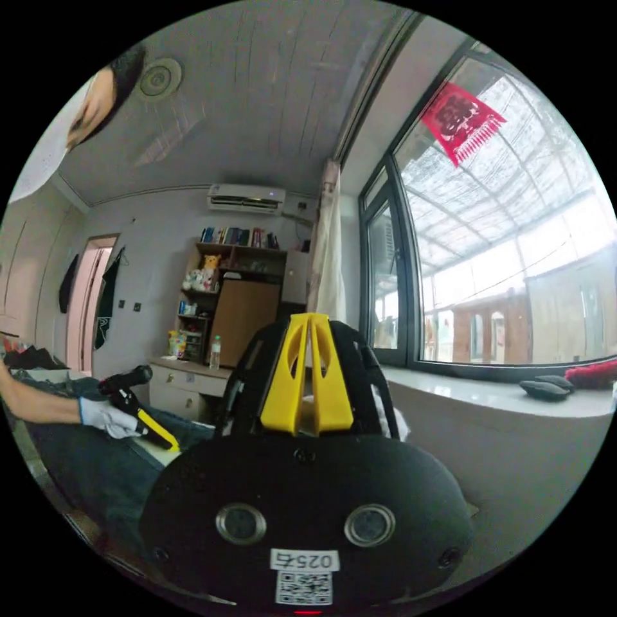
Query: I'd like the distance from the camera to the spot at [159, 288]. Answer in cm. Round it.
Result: 161cm.
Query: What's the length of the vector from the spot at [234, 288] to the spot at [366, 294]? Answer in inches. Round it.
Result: 45in.
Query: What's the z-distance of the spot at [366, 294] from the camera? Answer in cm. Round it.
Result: 153cm.
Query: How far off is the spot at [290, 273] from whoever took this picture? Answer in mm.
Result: 1597mm.
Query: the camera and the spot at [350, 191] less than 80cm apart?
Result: No.
